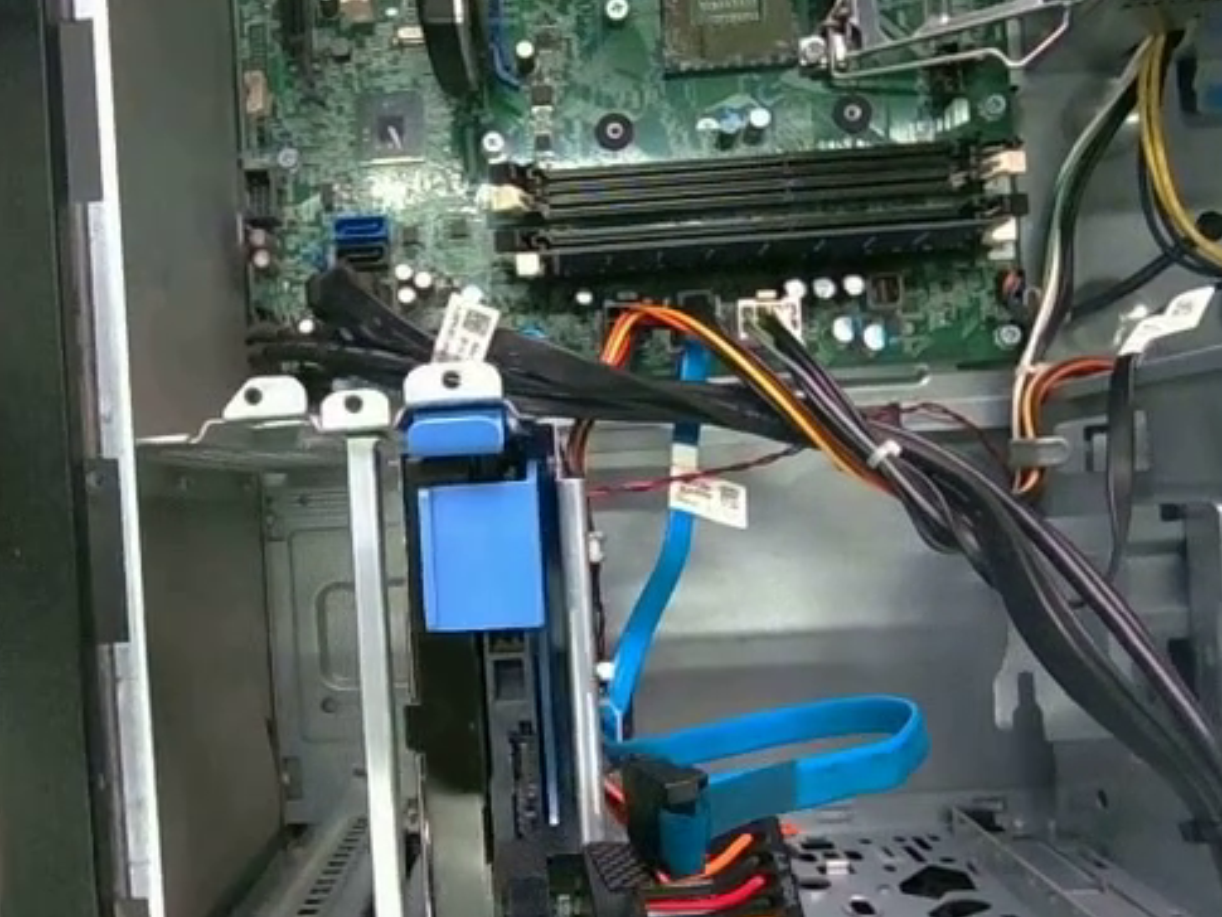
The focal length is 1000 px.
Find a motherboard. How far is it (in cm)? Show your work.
Location: (563, 102)
Endpoints: (240, 127), (1016, 127)
Size in the image = 1016 - 240 = 776 px
Physical size ≈ 24.9 cm
Depth = focal length * physical size / size in the image = 1000 * 24.9 / 776 = 32.1 cm
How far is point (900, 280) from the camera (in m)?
0.310
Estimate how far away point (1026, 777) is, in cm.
33.1
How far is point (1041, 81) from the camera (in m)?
0.324
